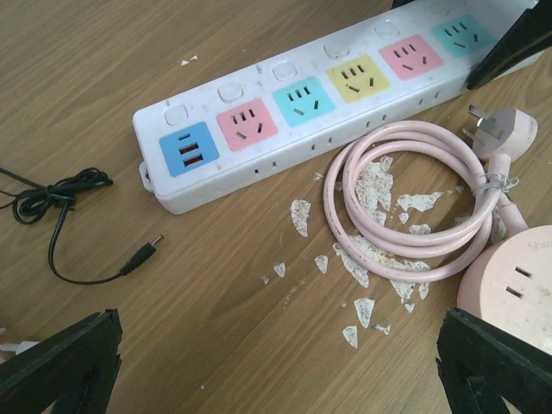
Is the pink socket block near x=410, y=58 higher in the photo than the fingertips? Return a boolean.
true
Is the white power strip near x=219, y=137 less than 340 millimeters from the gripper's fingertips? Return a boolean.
true
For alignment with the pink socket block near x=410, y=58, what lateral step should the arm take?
9.5 centimeters to the right
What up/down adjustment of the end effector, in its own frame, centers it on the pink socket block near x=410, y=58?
6.7 centimeters up
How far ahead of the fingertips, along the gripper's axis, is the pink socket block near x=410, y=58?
roughly 18.9 centimeters
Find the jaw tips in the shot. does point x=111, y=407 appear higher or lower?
lower
